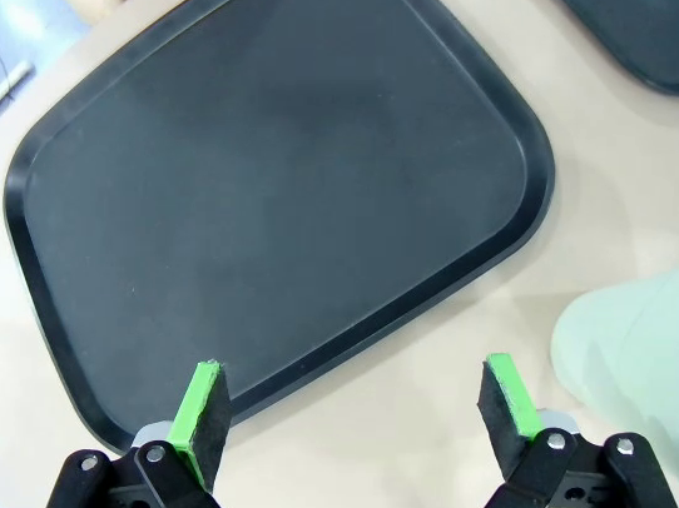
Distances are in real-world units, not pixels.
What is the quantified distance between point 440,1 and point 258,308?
222 millimetres

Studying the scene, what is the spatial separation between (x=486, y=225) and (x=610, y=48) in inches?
6.11

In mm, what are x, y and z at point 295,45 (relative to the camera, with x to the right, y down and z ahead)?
(-30, -137, 276)

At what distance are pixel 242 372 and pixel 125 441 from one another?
100mm

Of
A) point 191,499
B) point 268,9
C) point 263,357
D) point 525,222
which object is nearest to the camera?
point 191,499

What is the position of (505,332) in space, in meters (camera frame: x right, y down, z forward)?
(0.094, 0.045, 0.243)

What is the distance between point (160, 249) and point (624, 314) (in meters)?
0.26

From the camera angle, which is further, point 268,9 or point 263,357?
point 268,9

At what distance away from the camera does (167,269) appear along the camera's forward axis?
27.2 cm

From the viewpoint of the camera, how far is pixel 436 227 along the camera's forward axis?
0.25m

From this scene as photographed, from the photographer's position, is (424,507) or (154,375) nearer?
(424,507)

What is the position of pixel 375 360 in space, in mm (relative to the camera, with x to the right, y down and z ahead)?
(20, 61, 253)

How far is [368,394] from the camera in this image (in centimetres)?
25.1

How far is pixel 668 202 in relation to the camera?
0.23m

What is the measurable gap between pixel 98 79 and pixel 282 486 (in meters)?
0.31

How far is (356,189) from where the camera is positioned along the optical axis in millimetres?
260

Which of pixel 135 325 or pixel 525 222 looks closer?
pixel 525 222

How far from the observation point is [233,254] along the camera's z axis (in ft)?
0.88

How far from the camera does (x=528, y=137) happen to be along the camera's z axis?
0.24 meters

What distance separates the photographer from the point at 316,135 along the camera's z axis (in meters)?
0.27

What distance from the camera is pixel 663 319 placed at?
11.2 centimetres

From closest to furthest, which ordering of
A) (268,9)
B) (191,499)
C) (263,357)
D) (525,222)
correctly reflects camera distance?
(191,499) → (525,222) → (263,357) → (268,9)

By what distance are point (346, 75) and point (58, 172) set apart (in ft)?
0.74
